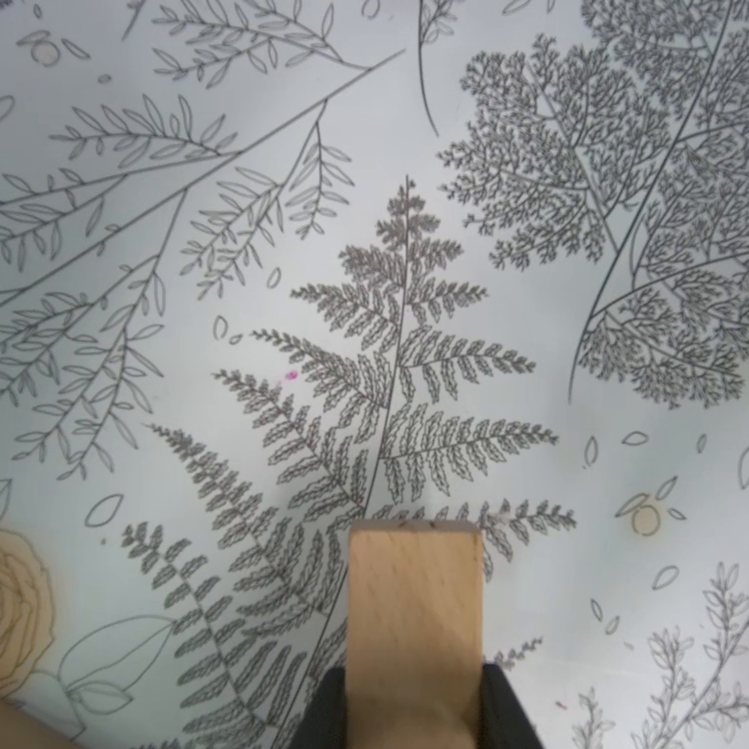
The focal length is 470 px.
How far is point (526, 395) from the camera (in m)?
0.12
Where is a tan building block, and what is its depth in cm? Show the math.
Position in the image: (414, 622)
Opposite edges: (345, 682), (480, 684)
Size in pixels = √((480 - 345)² + (684 - 682)²) = 135 px
True size ≈ 2.5 cm
Depth = focal length × true size / size in pixels = 470 × 2.5 / 135 = 8.7 cm
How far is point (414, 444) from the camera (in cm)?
11.5
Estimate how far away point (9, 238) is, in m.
0.11
